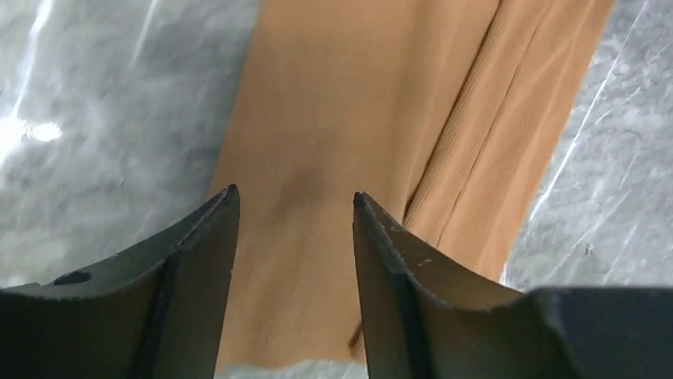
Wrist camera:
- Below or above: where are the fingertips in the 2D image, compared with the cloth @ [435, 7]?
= below
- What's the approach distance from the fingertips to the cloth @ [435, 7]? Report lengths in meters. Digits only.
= 0.101
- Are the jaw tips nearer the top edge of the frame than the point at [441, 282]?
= yes
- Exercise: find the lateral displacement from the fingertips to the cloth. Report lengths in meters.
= right 0.062
